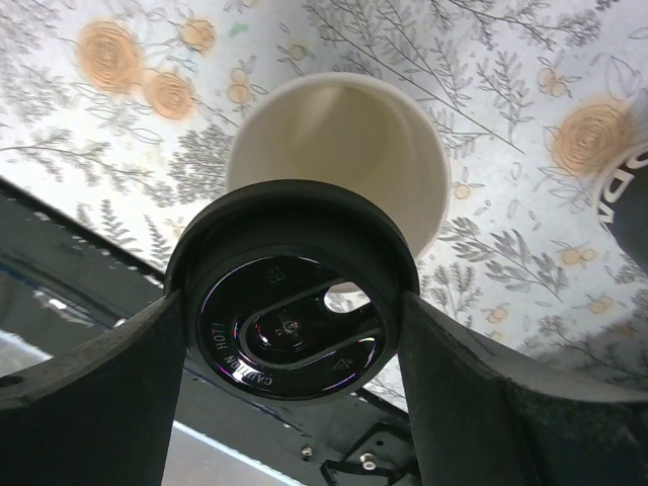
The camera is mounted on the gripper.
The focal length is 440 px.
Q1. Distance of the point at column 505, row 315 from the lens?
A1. 324 mm

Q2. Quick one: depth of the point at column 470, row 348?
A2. 96 mm

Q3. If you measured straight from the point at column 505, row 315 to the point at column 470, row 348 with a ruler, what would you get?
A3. 250 mm

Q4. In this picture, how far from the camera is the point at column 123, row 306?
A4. 328 mm

